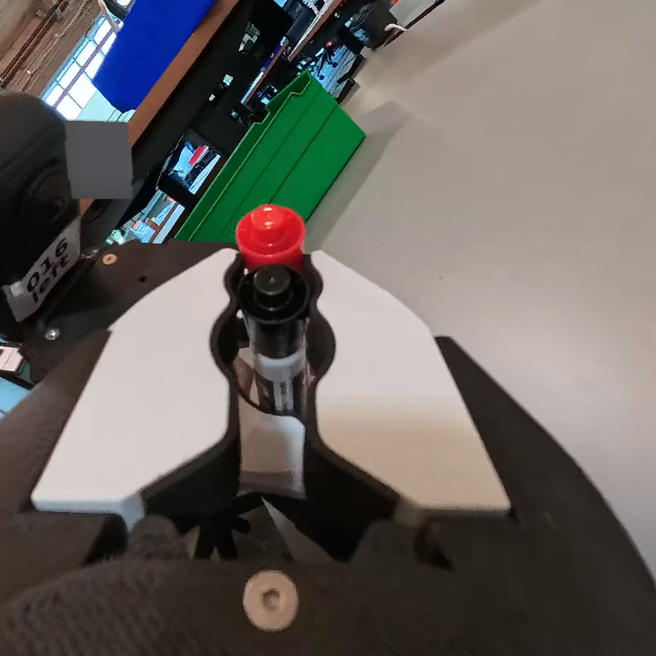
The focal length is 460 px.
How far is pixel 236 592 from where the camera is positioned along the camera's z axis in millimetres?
54

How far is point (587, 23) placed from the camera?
0.294 m

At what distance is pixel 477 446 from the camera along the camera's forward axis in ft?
0.258

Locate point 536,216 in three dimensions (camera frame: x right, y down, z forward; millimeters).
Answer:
(101, -58, 238)

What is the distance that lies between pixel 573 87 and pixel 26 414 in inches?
12.32

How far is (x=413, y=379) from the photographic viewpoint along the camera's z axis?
8.9 centimetres

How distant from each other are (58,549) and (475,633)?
0.162 feet

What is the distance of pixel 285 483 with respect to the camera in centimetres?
15.5

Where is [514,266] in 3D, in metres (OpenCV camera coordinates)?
(0.087, -0.032, 0.231)

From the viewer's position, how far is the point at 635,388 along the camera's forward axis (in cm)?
16.2

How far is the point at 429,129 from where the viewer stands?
0.402 meters

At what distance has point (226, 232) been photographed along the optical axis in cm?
49.9

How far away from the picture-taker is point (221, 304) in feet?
0.334

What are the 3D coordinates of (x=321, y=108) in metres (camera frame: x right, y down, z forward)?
(-0.010, -0.251, 0.499)
